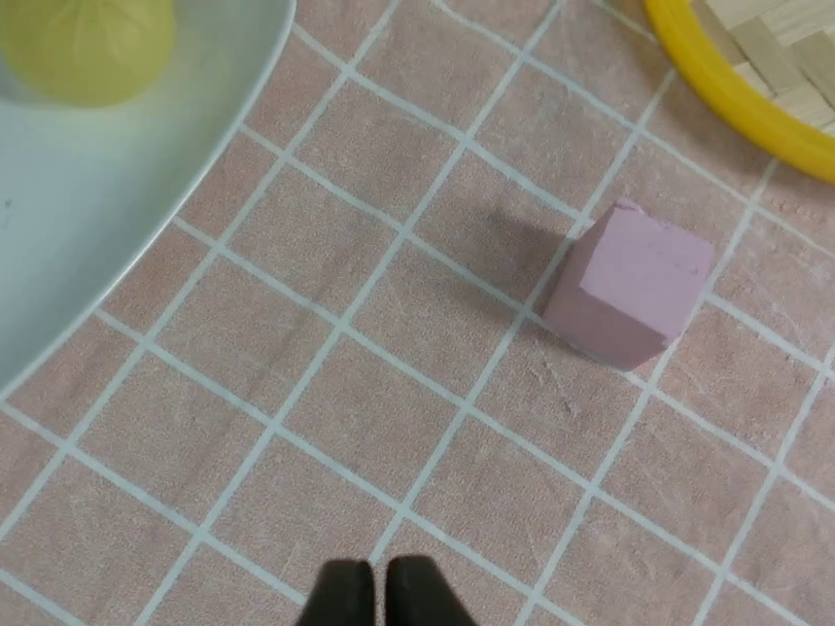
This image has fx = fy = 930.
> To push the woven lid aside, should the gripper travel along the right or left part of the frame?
right
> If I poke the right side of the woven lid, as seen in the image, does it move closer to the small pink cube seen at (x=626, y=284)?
yes
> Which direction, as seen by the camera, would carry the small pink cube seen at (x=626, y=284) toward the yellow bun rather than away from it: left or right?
left
